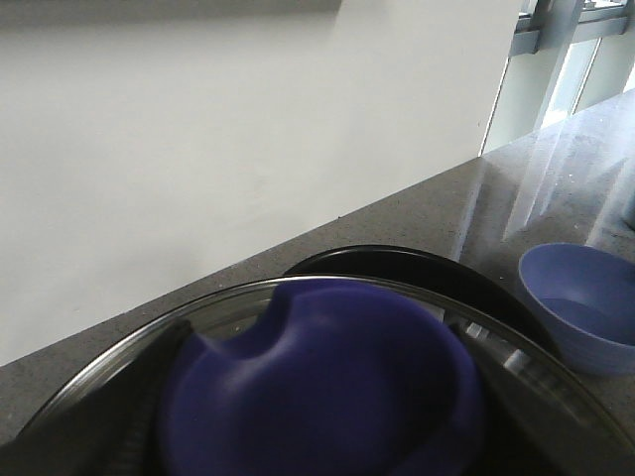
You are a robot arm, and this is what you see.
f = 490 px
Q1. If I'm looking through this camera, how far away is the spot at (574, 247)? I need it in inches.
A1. ~20.4 inches

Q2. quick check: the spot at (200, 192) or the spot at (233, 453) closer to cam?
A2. The spot at (233, 453)

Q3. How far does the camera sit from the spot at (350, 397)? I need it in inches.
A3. ~3.9 inches

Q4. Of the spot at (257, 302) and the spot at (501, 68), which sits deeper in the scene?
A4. The spot at (501, 68)

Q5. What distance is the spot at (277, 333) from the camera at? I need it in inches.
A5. ~4.2 inches

